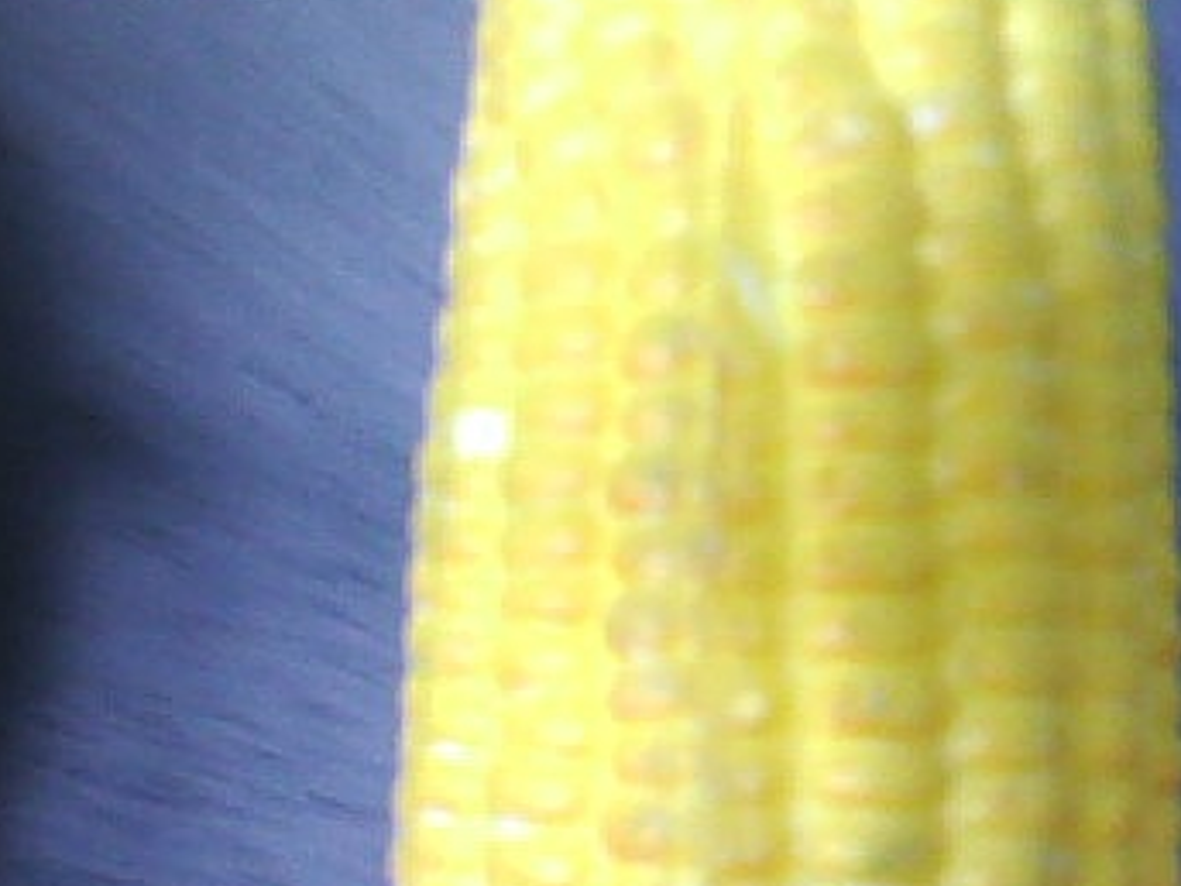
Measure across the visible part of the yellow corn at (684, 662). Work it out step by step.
Real span: about 4.2 cm
Edge pixels: (410, 662), (1179, 662)
Span in the image = 1179 - 410 = 769 px
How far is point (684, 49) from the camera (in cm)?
9.0
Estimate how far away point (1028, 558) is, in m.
0.086
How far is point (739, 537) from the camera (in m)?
0.083
